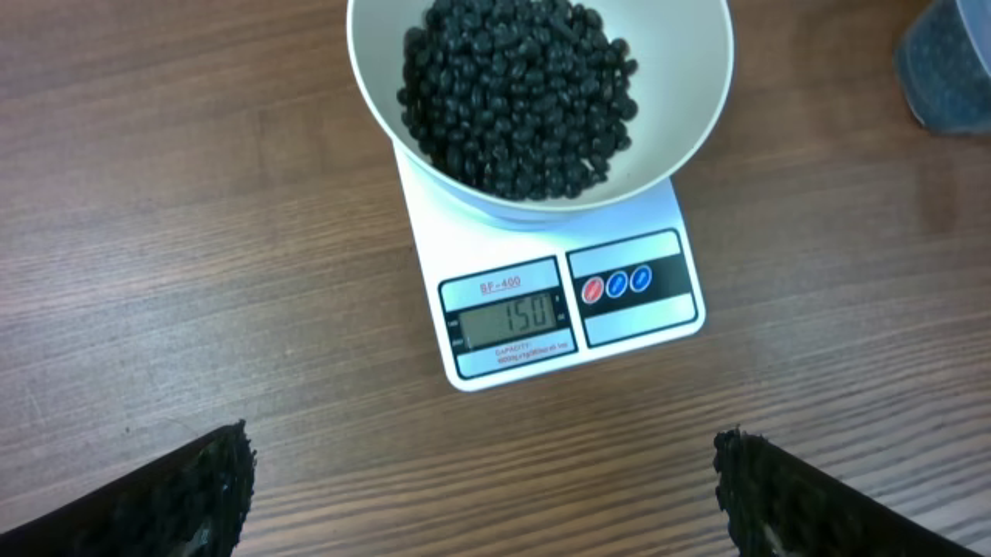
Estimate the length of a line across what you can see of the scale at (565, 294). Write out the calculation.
Real size ≈ 15.0 cm
Edges: (423, 274), (680, 213)
Size in the image = √((680 − 423)² + (274 − 213)²) = 264 px
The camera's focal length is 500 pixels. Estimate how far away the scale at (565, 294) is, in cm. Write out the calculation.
Distance = focal length × real size ÷ size in the image = 500 × 15.0 ÷ 264 = 28.4 cm
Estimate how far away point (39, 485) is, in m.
0.26
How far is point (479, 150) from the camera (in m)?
0.26
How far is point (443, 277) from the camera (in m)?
0.28
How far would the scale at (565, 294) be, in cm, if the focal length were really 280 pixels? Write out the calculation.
Distance = focal length × real size ÷ size in the image = 280 × 15.0 ÷ 264 = 15.9 cm
